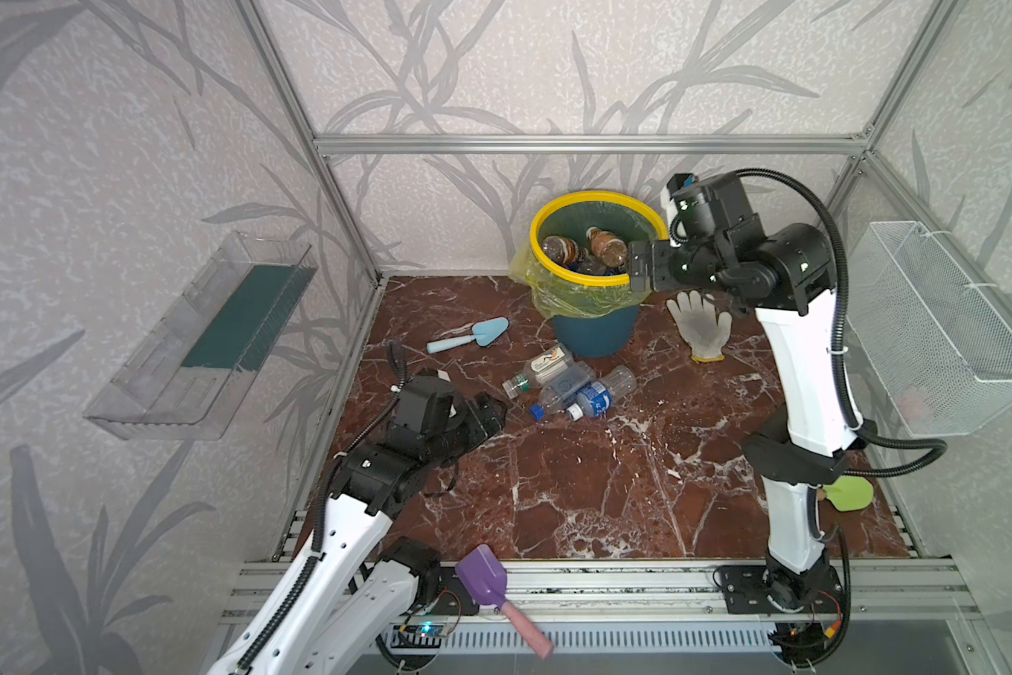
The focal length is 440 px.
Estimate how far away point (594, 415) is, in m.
0.938
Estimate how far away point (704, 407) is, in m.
0.987
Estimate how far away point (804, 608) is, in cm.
73.0
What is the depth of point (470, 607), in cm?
72.7
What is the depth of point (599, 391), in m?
0.934
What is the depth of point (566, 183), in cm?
107.1
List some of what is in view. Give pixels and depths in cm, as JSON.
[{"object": "clear bottle green cap", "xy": [559, 356], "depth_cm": 98.9}, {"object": "square clear bottle blue cap", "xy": [554, 396], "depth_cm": 94.1}, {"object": "white knitted work glove", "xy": [705, 331], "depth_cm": 110.5}, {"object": "purple scoop with pink handle", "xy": [479, 571], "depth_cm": 76.1}]
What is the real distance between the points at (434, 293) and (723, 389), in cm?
77.5
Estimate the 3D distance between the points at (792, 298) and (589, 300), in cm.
46.8
